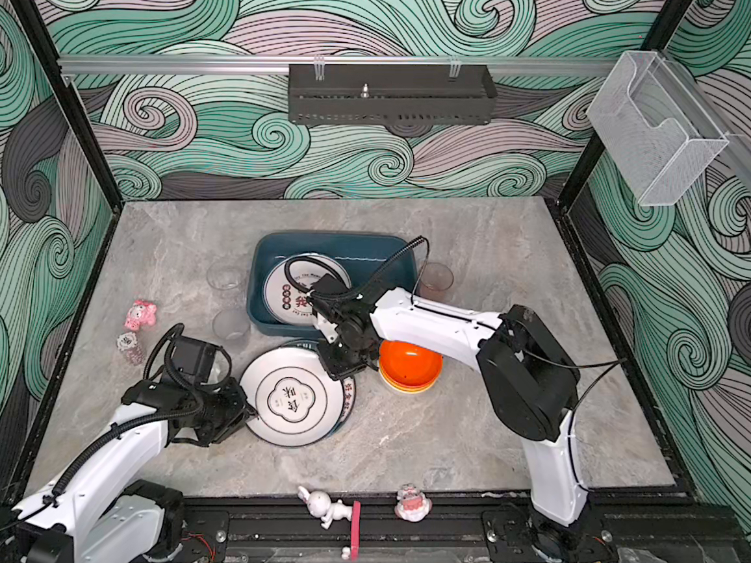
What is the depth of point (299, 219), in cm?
120.4
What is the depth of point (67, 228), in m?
1.061
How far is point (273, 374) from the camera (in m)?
0.912
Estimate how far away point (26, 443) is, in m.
0.894
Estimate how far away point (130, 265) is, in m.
1.092
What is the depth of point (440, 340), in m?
0.588
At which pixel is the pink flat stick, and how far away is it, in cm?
(356, 506), 73.9 cm
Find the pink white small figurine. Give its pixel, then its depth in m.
(412, 504), 0.749 m
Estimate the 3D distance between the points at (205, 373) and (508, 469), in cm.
55.0
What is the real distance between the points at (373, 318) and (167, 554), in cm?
47.7
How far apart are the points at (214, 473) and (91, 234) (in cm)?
66.5
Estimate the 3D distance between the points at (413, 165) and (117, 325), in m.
0.797
